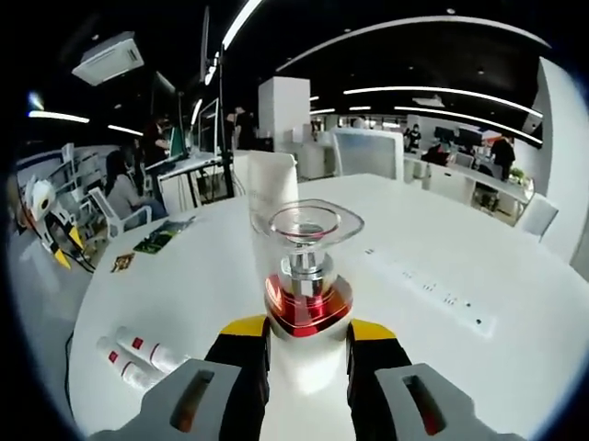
From the camera's viewpoint, the closer of the tall white tube located at (272, 188) and pixel (277, 86) is the tall white tube located at (272, 188).
Ranking the white bottle located at (306, 289) and pixel (170, 170) by depth, the farther comes out as pixel (170, 170).
The tall white tube located at (272, 188) and the white bottle located at (306, 289) are 5.3 cm apart.
Measured from the camera, pixel (207, 146) is 70.9 cm away.
Of pixel (252, 277) and pixel (433, 140), the more distant from the viewpoint is pixel (433, 140).
As far as I can tell, pixel (177, 340) is 16.9 cm from the camera.
